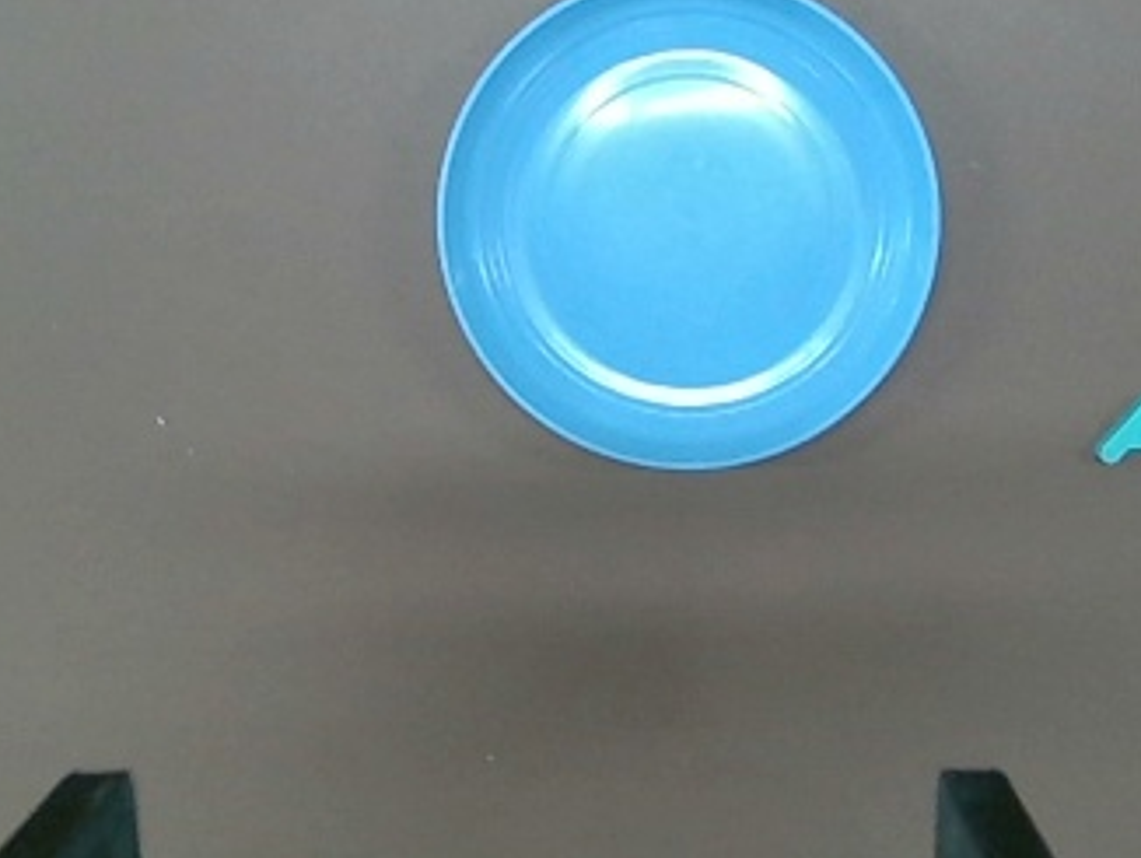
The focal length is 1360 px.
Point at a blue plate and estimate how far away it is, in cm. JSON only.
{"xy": [687, 218], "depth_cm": 55.2}
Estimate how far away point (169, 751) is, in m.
0.592
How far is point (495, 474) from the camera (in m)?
0.573
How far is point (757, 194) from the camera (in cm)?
54.9
